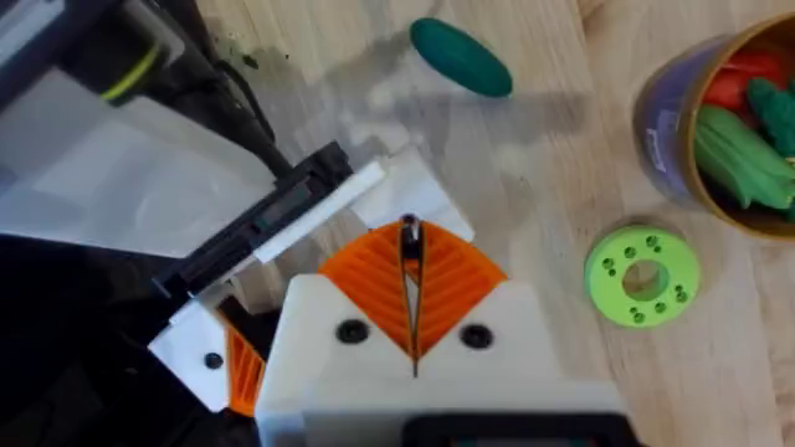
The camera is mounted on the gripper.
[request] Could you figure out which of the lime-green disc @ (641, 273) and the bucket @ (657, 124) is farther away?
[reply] the lime-green disc
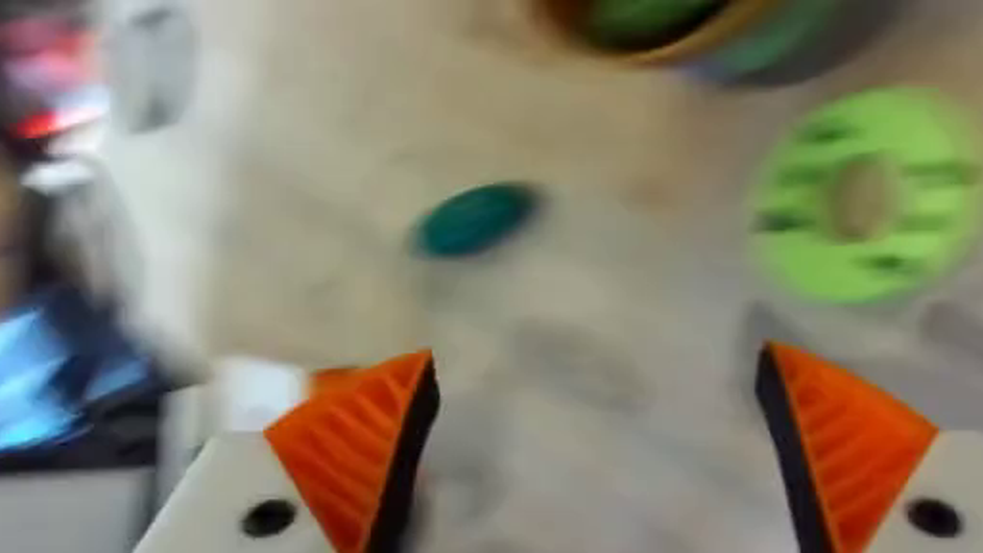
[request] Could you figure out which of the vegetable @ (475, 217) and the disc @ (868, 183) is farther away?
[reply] the vegetable
